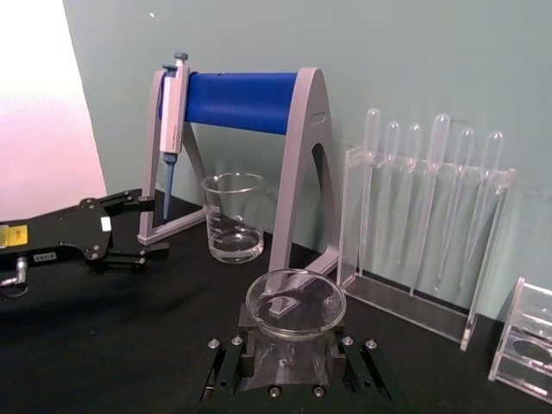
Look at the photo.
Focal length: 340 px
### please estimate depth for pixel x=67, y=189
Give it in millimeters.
Looks like 976 mm.

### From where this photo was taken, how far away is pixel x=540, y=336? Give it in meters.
About 0.344 m.

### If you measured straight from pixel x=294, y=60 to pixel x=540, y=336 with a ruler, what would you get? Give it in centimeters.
The distance is about 43.0 cm.

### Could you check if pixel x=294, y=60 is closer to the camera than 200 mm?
No.

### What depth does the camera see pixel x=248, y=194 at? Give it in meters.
Maybe 0.471 m.

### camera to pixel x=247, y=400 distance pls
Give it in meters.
Roughly 0.103 m.

